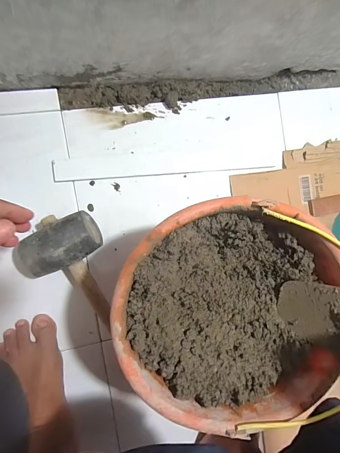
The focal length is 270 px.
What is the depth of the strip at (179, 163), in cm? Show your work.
Endpoints: (53, 172), (279, 155)
Actual size ≈ 41.0 cm
Size in the image = √((279 − 53)² + (172 − 155)²) = 227 px
Depth = focal length × actual size ÷ size in the image = 270 × 41.0 ÷ 227 = 48.8 cm
